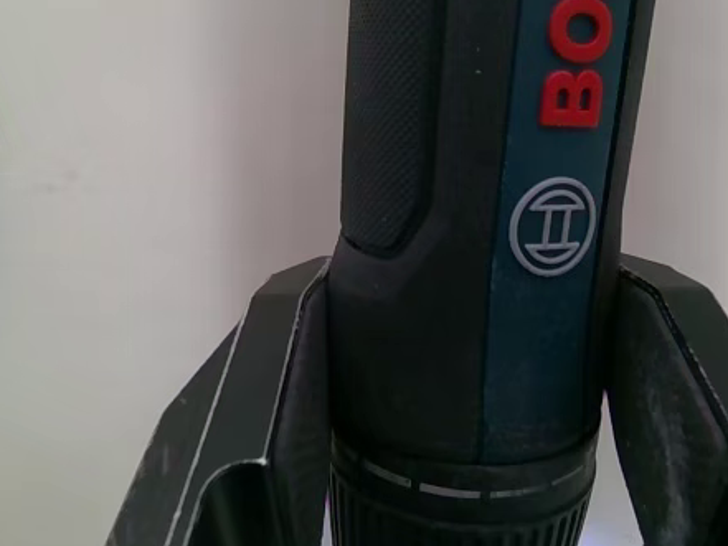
Operator: If you measured straight from the surface at column 557, row 23 to the surface at column 306, row 315 with a ruler, what would you get? Answer in cm.
Robot: About 4.3 cm.
Operator: Distance of the surface at column 342, row 480 from the lens? Answer in cm.
Robot: About 8.8 cm.
Operator: From the surface at column 342, row 480, how far is the surface at column 297, row 530? Answer in cm.
Robot: About 1.9 cm.
Operator: What's the camera's distance to the surface at column 441, row 111? Answer in cm.
Robot: About 6.7 cm.
Operator: Looking at this photo, what's the depth of the surface at column 471, row 502? Answer in cm.
Robot: About 7.8 cm.
Operator: Work out how far the surface at column 471, row 502 is from the surface at column 562, row 18. Answer in cm.
Robot: About 5.6 cm.
